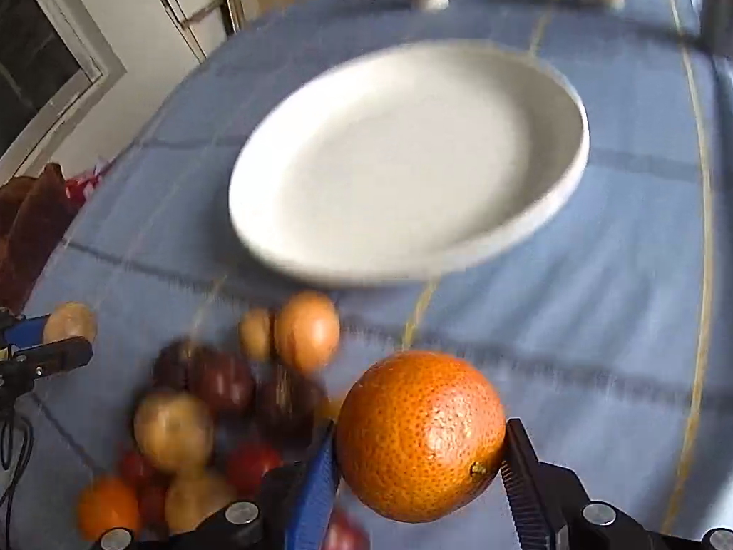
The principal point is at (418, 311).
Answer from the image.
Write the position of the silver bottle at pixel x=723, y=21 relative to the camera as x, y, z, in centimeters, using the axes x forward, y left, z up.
(28.5, -30.2, 30.0)
